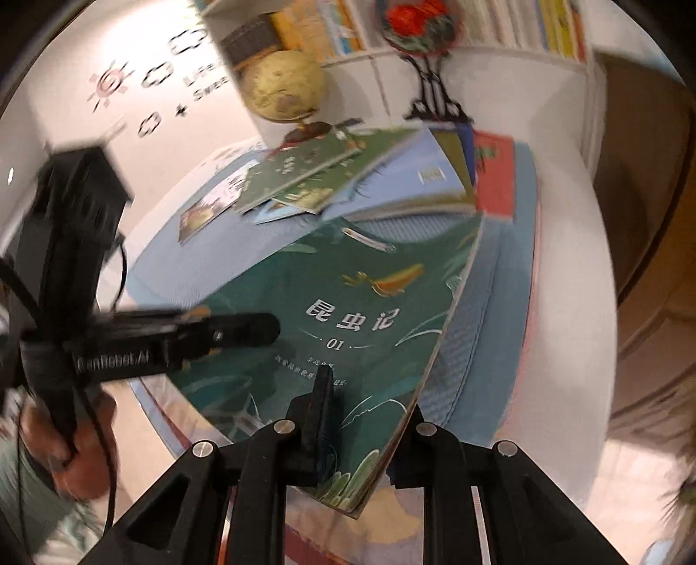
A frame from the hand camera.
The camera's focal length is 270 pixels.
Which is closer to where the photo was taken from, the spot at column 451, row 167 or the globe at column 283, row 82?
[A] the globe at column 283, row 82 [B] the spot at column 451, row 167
B
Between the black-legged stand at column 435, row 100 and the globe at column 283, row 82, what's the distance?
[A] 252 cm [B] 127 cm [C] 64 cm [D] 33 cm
D
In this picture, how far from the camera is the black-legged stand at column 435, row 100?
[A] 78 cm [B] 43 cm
B
